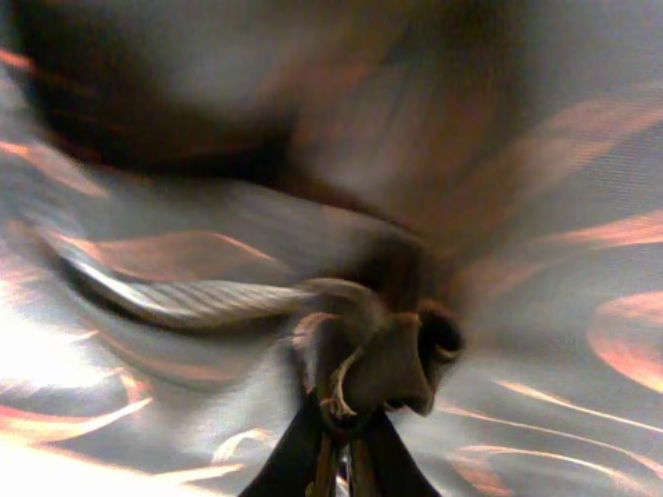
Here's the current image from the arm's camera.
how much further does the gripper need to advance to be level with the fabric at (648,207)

1.0 centimeters

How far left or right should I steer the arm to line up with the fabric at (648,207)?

6.0 centimeters to the right

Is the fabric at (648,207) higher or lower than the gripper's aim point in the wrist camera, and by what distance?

4.2 centimeters up

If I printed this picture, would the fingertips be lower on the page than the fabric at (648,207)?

yes

